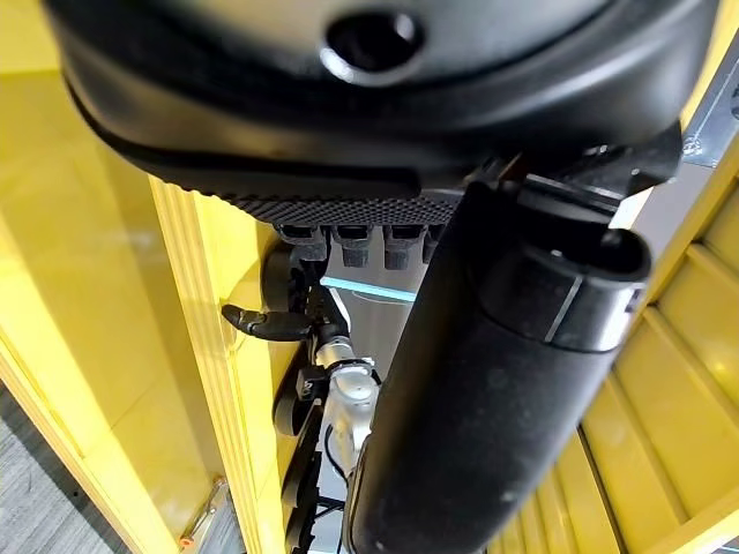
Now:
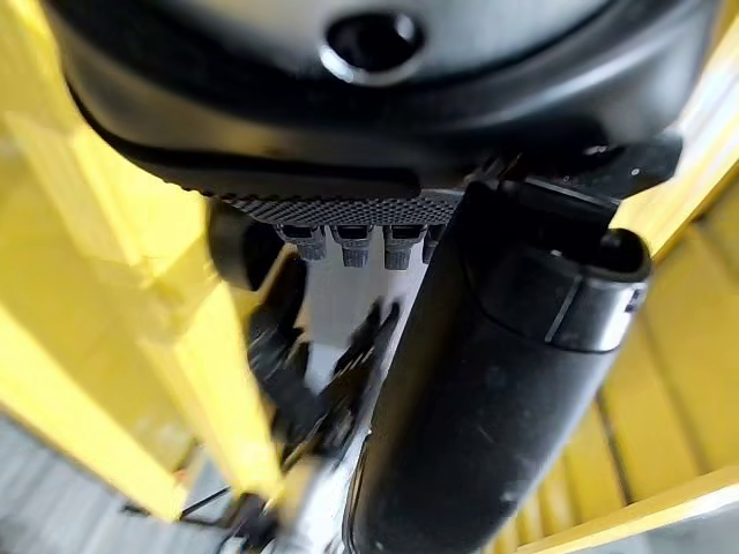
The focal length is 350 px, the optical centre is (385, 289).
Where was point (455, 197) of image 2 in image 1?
on the gripper
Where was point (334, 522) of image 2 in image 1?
hidden
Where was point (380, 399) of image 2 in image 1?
on the gripper
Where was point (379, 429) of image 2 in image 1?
on the gripper
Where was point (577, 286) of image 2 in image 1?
on the gripper
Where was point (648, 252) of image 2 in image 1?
on the gripper
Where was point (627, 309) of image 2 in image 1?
on the gripper
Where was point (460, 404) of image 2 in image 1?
on the gripper
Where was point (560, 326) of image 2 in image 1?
on the gripper
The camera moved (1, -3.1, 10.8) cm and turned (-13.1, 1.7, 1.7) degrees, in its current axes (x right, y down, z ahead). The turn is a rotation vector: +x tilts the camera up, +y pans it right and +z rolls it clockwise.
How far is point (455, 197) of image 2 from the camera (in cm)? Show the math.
Match in image 1: it moves with the camera, so can't triangulate
Estimated depth ≈ 6.6 cm
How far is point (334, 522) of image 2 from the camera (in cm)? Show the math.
Match in image 1: hidden, so can't triangulate
Estimated depth ≈ 24.6 cm
